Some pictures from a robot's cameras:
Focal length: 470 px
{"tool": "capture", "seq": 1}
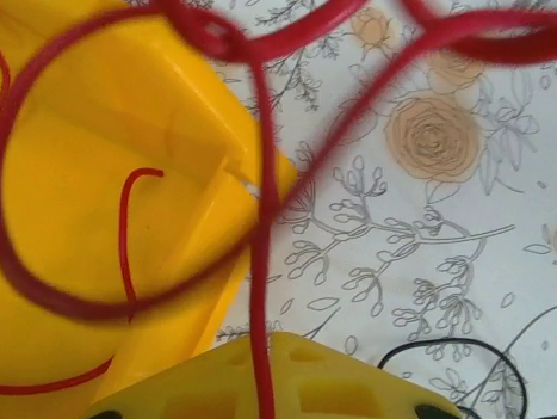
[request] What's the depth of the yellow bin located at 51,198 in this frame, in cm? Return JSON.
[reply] {"answer_cm": 16.6}
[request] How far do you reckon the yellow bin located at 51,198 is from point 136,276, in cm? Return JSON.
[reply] {"answer_cm": 4.3}
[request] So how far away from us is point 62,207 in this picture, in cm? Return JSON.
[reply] {"answer_cm": 16.6}
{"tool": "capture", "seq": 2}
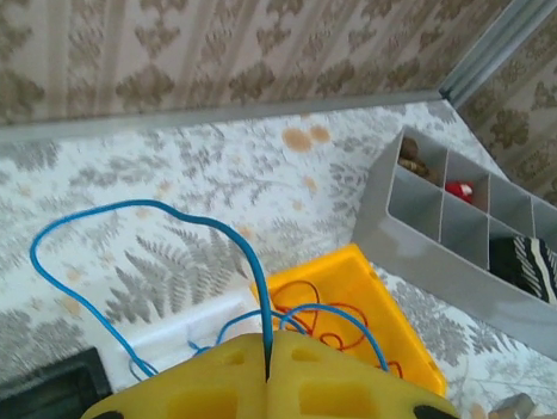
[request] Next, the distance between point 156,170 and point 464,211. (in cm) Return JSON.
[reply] {"answer_cm": 34.6}
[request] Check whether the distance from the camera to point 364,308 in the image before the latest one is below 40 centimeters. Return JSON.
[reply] {"answer": true}
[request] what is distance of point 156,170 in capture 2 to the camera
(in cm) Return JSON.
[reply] {"answer_cm": 49.1}
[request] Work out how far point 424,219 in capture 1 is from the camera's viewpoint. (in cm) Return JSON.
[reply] {"answer_cm": 18.2}
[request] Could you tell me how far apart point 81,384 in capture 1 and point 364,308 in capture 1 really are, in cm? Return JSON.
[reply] {"answer_cm": 10.0}
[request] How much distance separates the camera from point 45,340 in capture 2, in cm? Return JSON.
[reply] {"answer_cm": 36.3}
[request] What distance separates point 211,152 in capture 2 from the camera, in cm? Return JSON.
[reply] {"answer_cm": 53.3}
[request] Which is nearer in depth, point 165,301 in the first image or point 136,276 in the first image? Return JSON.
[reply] {"answer": "point 165,301 in the first image"}
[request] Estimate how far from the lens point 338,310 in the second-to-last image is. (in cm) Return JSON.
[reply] {"answer_cm": 17.0}
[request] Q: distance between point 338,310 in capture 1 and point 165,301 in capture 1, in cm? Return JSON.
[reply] {"answer_cm": 6.9}
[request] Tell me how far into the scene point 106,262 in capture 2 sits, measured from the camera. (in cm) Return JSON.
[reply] {"answer_cm": 41.7}
